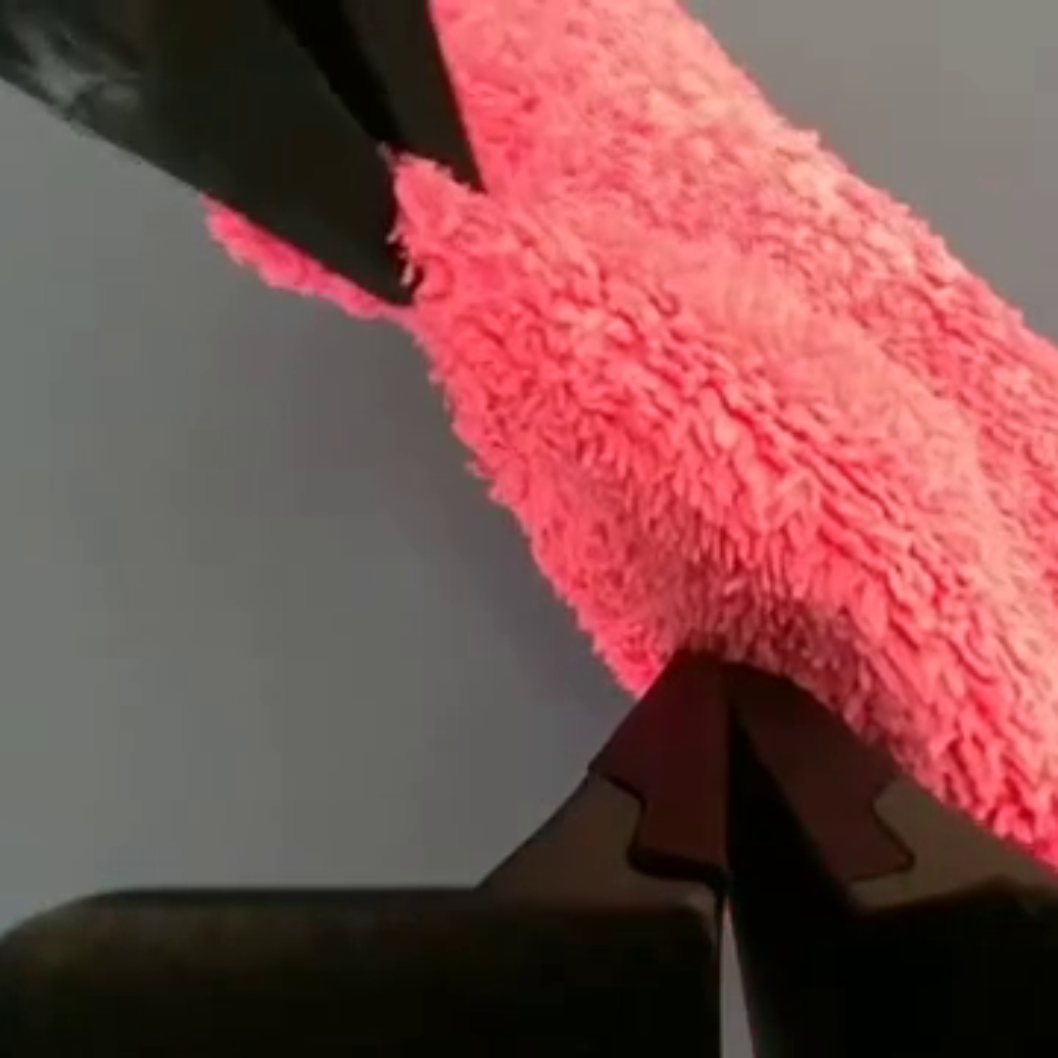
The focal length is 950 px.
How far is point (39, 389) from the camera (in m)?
0.175
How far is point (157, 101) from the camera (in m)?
0.078
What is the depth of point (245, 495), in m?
0.166
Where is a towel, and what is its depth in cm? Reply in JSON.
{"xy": [824, 480], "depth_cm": 9.7}
